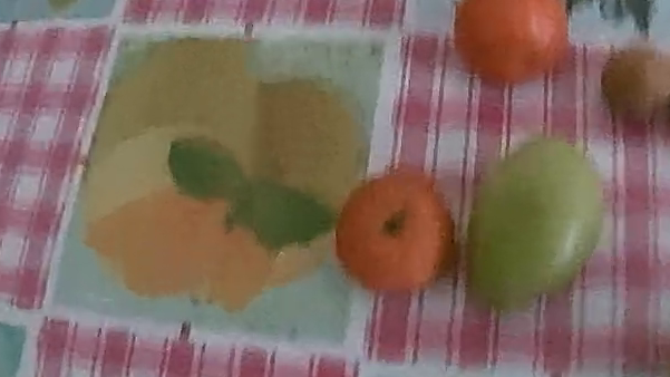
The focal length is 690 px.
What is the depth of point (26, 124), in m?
0.249
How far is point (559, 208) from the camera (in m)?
0.193
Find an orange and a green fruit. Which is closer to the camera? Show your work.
Orange: pixel (512, 21), depth: about 21.7 cm
Green fruit: pixel (536, 208), depth: about 19.3 cm
Depths: 19.3 < 21.7
Closer: green fruit
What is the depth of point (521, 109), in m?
0.242
